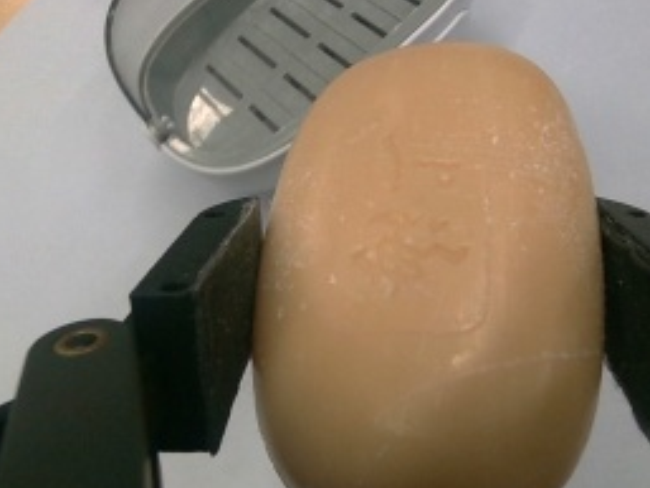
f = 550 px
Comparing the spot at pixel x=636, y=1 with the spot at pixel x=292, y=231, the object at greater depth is the spot at pixel x=636, y=1.
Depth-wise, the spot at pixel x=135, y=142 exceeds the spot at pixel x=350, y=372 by 6.6 in.
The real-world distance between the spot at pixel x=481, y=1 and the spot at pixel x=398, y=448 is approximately 8.2 in.
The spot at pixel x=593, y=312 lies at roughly 3.2 in from the camera.
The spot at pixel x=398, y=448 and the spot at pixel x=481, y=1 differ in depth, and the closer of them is the spot at pixel x=398, y=448.
